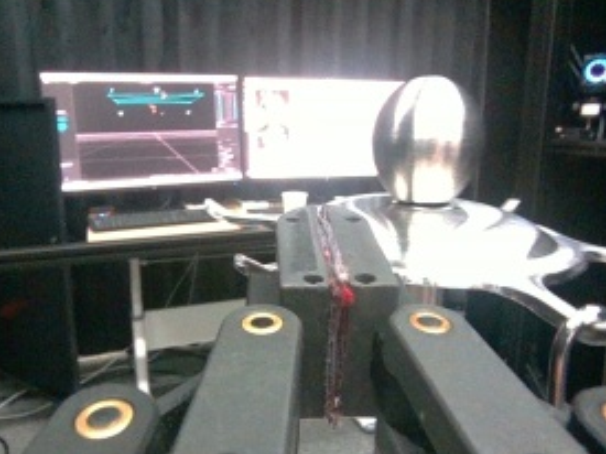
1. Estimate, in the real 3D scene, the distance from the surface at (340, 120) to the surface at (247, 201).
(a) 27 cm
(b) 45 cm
b
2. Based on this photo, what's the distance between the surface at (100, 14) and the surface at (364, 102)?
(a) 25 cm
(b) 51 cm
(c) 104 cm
c
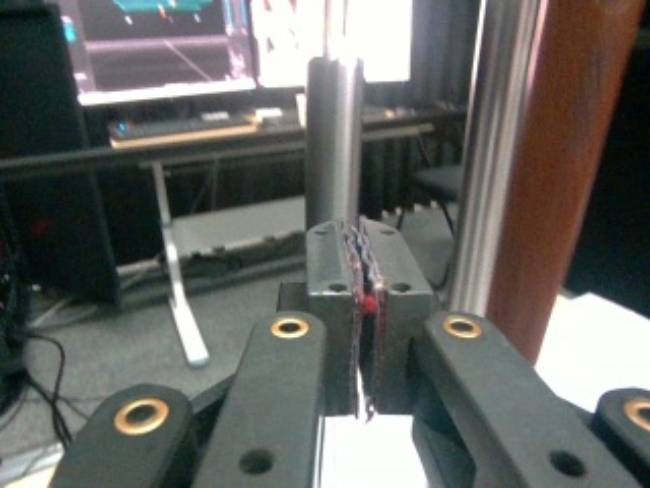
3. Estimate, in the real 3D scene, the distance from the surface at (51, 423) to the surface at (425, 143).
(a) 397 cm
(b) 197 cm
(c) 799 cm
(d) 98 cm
b
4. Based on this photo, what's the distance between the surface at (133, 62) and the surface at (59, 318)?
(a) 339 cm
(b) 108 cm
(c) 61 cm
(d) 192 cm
b
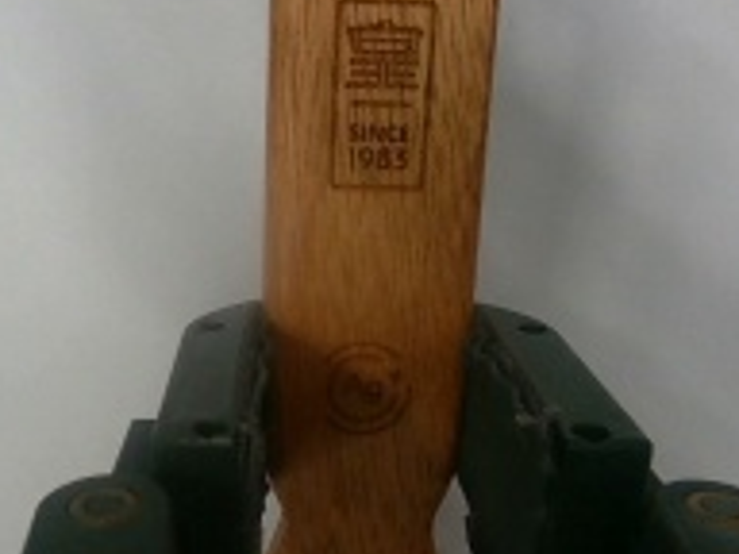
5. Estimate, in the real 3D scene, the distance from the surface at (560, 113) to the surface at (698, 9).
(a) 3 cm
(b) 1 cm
a
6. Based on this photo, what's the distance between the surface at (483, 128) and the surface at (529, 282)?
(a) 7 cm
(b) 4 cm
a
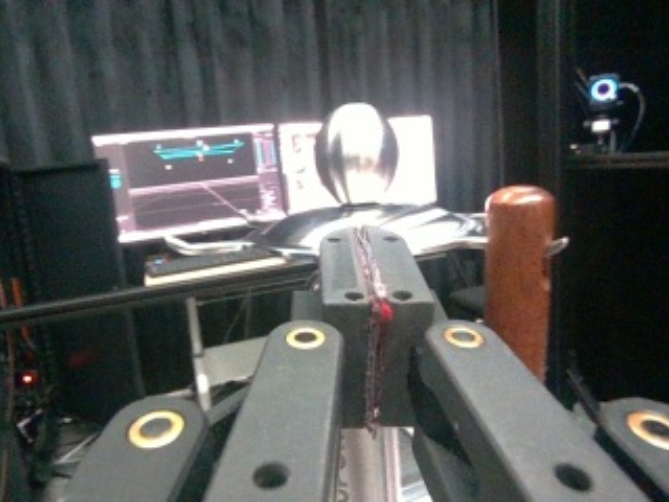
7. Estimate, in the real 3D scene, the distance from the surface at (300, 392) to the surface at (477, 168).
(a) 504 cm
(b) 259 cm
b
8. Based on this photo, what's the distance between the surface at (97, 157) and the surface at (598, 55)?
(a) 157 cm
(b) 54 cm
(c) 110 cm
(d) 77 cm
a
